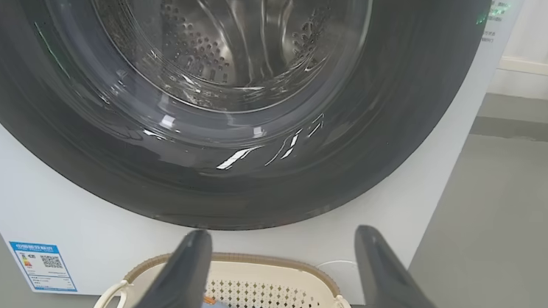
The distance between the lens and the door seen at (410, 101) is 34cm.
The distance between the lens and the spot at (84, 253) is 50cm.
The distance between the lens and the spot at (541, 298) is 63cm.
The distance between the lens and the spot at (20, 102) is 36cm.
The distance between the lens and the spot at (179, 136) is 42cm.
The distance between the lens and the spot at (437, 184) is 44cm.
